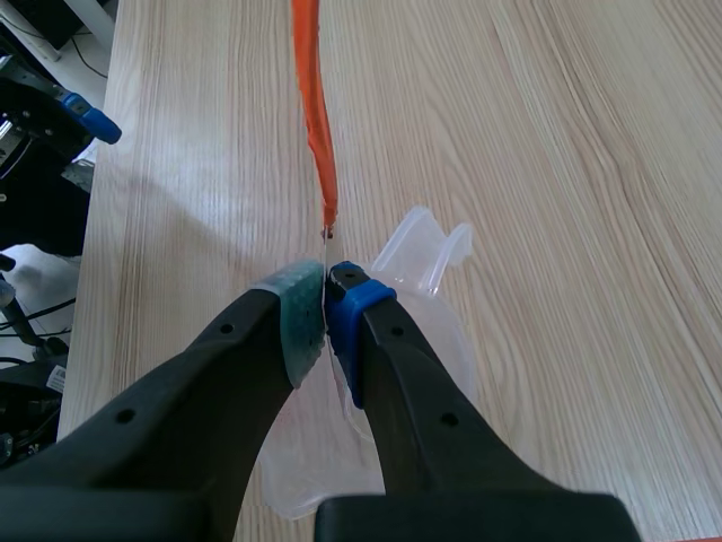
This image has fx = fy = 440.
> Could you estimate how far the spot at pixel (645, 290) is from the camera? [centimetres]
Depth: 25.0cm.
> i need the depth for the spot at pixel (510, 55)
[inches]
Approximately 13.2in.
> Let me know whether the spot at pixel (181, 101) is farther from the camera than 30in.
no
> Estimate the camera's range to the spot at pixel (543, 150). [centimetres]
Close to 29.8cm.
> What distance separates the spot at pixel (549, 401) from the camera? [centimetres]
It's about 23.7cm away.
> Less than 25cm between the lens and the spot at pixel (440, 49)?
no
